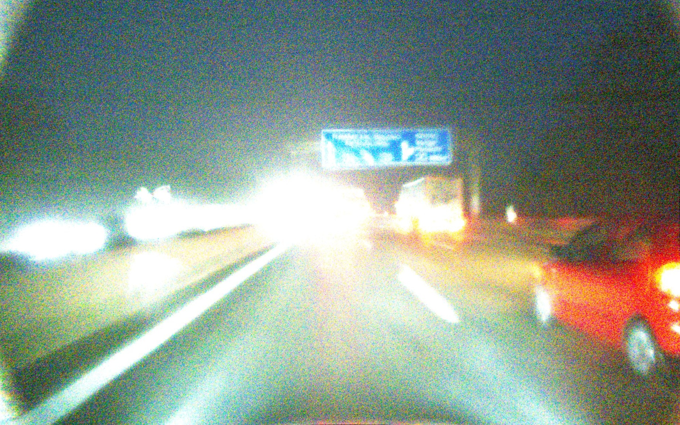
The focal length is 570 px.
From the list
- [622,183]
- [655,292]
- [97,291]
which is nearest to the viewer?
[655,292]

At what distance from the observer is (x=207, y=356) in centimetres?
616

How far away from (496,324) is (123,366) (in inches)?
199

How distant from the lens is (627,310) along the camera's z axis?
5.63 meters

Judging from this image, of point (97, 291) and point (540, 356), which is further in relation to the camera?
point (97, 291)

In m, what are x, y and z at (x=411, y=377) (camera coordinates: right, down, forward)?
(0.63, 1.54, 5.49)

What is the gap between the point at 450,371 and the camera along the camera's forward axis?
19.0 ft

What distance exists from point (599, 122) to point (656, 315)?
33112mm

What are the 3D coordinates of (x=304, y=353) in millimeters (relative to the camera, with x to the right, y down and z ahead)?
(-459, 1535, 6362)

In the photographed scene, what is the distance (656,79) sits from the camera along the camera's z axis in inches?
1447

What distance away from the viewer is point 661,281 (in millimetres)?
5126

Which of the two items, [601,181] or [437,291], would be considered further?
[601,181]

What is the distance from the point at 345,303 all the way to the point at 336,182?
1888 inches

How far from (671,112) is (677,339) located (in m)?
35.9

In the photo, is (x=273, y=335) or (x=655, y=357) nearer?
(x=655, y=357)

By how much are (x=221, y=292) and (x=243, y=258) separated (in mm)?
8241

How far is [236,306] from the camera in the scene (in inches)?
380

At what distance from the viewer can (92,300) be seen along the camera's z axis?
7.75 m

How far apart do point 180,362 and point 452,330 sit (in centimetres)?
363

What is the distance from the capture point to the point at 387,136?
190 feet

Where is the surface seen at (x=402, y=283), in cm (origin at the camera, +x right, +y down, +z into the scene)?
(127, 160, 1291)

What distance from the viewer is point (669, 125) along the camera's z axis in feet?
119

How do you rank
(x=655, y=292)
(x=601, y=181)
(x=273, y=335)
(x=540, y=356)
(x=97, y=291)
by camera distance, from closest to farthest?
(x=655, y=292), (x=540, y=356), (x=273, y=335), (x=97, y=291), (x=601, y=181)
